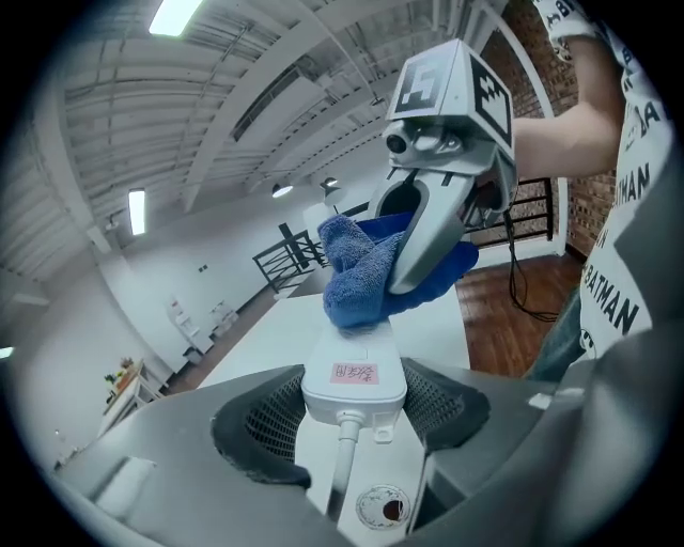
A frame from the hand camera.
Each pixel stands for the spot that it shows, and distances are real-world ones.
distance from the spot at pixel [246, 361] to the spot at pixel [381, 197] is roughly 0.624 m
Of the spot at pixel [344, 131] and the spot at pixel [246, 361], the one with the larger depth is the spot at pixel [344, 131].
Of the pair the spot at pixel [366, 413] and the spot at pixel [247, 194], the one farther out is the spot at pixel [247, 194].
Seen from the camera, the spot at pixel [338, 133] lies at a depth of 3.225 m.
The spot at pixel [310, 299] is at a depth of 0.681 m.
